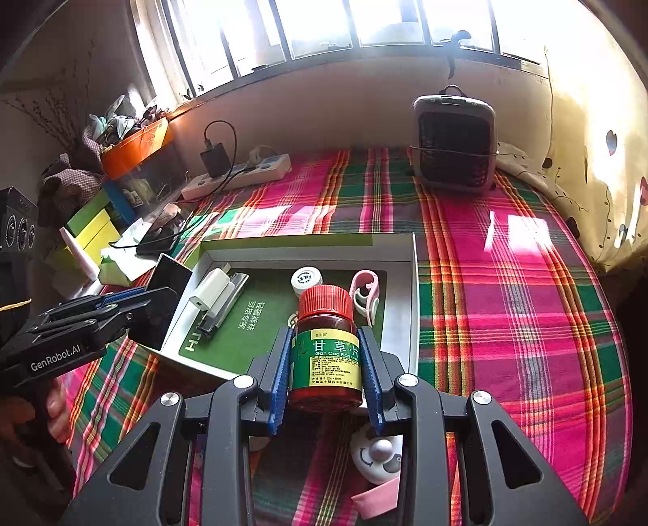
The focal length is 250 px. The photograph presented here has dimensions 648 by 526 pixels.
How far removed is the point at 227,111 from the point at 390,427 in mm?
646

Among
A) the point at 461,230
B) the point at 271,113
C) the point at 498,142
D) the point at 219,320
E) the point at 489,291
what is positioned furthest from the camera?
the point at 271,113

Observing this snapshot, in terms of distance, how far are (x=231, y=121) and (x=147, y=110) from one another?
9.84 inches

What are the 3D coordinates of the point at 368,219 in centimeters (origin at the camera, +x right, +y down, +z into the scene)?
(5.5, -6.2, 29.1)

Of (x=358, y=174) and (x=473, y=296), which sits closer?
(x=473, y=296)

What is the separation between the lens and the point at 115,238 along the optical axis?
0.475 m

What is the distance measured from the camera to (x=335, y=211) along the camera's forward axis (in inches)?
12.55

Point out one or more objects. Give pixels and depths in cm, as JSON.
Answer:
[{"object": "pill bottle", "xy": [326, 348], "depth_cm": 9.6}]

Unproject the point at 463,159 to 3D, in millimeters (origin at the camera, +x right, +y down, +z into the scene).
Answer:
(180, -143, 257)

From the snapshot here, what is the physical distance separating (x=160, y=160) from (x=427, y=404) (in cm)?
74.6

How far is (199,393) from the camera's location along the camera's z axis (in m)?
0.179

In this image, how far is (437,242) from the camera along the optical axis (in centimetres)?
24.4

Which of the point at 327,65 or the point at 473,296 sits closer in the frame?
the point at 473,296

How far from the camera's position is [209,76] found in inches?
17.98

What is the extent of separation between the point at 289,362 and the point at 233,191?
17.07 inches

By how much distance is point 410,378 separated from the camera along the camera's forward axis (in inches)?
3.09

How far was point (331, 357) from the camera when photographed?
94mm

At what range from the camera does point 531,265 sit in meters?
0.192
